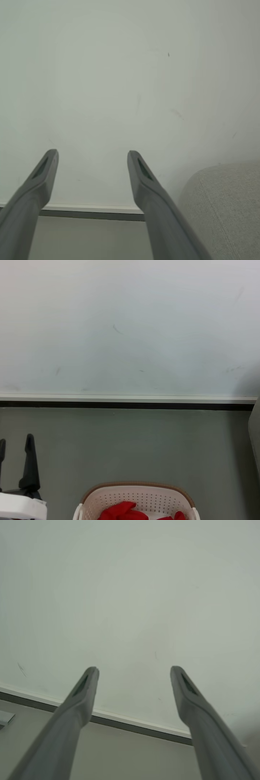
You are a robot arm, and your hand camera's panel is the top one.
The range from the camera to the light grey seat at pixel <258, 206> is 12.6 in.
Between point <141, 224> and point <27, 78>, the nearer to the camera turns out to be point <27, 78>.
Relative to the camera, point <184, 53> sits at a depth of 19.8 in.
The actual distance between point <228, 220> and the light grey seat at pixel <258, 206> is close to 2.1 in.
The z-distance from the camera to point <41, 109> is 22.1 in.
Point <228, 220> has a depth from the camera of 12.4 in.
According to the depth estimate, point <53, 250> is 22.5 in from the camera.
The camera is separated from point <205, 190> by 15.7 in.
